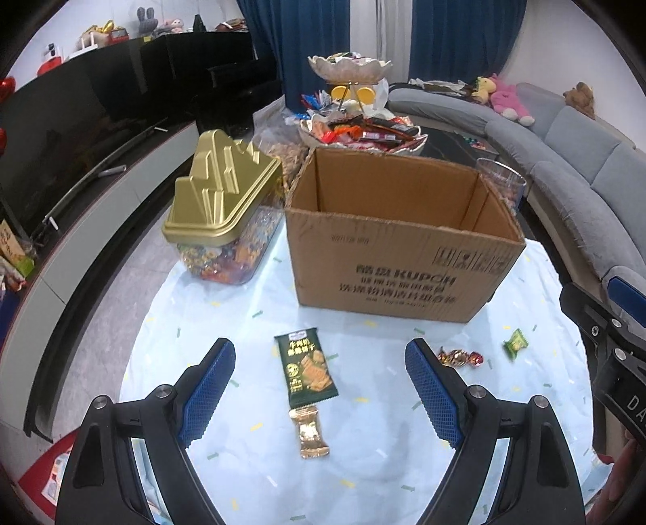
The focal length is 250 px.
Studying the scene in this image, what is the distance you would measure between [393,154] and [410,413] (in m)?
0.304

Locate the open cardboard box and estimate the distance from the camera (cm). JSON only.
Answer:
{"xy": [404, 259], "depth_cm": 21.6}

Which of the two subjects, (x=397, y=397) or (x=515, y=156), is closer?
(x=397, y=397)

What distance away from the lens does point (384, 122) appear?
1.604ft

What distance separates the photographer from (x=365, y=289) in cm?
26.4

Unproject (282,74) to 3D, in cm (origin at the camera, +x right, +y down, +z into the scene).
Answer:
(-37.0, -195.9, 183.2)

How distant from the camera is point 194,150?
132.4 cm

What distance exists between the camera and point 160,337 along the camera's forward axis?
28.7cm

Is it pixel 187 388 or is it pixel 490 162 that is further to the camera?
pixel 490 162

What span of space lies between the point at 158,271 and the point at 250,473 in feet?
3.303

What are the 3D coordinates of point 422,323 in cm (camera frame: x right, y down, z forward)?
(13.1, 6.2, 29.4)

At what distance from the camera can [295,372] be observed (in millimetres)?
252

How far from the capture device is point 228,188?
291mm

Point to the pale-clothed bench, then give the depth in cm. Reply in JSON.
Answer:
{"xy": [226, 319], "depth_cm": 30.7}

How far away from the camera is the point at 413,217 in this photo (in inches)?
13.46

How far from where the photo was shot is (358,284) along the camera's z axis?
259mm

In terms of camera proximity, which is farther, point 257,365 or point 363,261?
point 257,365

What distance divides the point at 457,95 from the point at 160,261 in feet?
7.688

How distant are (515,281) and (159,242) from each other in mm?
1372
